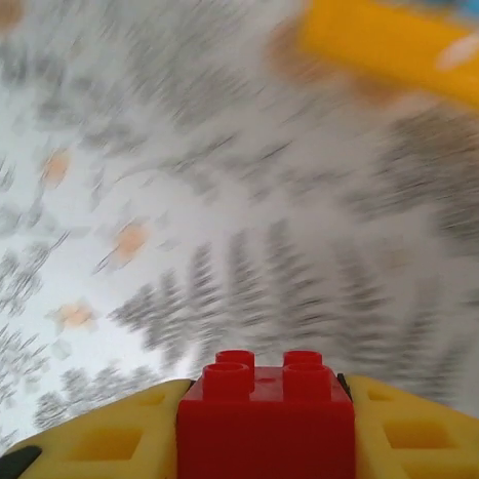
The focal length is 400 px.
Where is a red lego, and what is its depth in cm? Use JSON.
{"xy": [263, 430], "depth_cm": 6.8}
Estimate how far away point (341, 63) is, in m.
0.175
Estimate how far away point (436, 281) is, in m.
0.178
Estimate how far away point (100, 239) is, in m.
0.195
